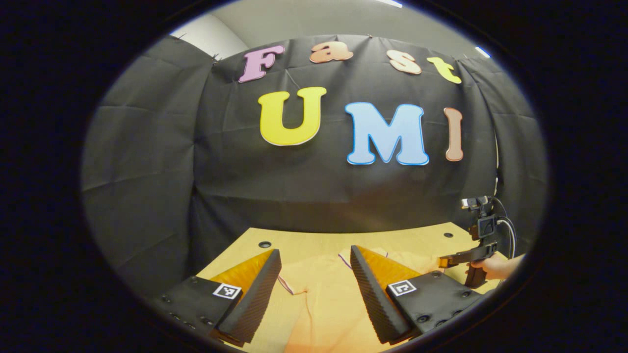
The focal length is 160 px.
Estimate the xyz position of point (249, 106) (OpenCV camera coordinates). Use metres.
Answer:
(-0.381, -0.504, 0.788)

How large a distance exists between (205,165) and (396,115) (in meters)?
1.164

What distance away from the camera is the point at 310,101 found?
72.1cm

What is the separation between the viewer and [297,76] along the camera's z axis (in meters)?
0.727

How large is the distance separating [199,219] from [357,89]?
54.20 inches

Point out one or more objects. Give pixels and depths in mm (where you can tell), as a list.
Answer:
- tabletop [314, 240]: 689 mm
- shirt [319, 303]

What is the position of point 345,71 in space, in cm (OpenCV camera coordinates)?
(17.6, -69.7, 66.5)

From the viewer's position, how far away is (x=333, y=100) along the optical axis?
69.7cm

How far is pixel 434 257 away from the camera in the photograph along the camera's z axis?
41.5 centimetres

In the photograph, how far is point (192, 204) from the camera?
846 mm

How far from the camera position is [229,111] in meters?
0.815

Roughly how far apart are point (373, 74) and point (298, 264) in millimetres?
1107

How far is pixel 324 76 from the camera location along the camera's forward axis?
69.6 cm

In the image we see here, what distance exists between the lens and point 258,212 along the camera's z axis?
31.57 inches

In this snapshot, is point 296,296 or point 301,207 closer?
point 296,296

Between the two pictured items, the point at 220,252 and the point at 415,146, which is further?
the point at 220,252

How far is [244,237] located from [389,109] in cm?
103.0

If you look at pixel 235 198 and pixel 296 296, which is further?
pixel 235 198
